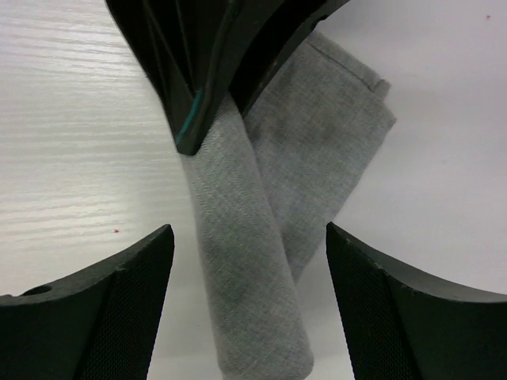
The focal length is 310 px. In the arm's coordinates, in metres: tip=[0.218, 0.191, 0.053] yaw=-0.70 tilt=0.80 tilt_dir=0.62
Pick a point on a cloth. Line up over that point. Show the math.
Cloth: at (272, 174)
Spot straight below the gripper: (247, 233)
Gap right in the image ≈ 0.026 m
Gap up in the image ≈ 0.027 m
Image right, in the arm's axes = (cos(yaw), sin(yaw)) = (cos(-0.70), sin(-0.70)) = (0.765, -0.644)
Image up, in the arm's axes = (-sin(yaw), cos(yaw)) = (0.644, 0.765)
Move = gap right · image right + gap up · image up = 0.026 · (0.765, -0.644) + 0.027 · (0.644, 0.765) = (0.037, 0.004) m
New position = tip + move = (0.218, 0.191) + (0.037, 0.004) = (0.255, 0.195) m
Length of the move = √(0.037² + 0.004²) = 0.037 m
Lined up before moving (within 0.02 m)? 0.037 ≥ 0.02, so no
